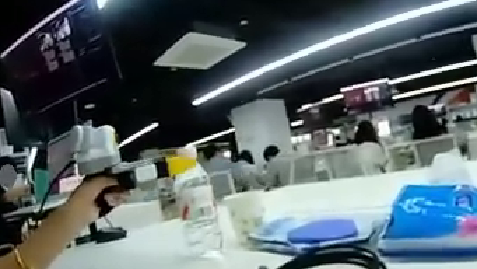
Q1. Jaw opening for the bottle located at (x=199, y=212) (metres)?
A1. 0.058 metres, roughly.

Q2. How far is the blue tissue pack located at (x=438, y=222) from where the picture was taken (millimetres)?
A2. I'd estimate 275 millimetres.

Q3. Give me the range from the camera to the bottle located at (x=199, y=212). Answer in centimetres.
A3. I'd say 43.9 centimetres.

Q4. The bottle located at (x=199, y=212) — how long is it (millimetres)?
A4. Roughly 135 millimetres.

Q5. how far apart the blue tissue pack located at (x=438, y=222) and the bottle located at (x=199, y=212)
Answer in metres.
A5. ~0.329 metres

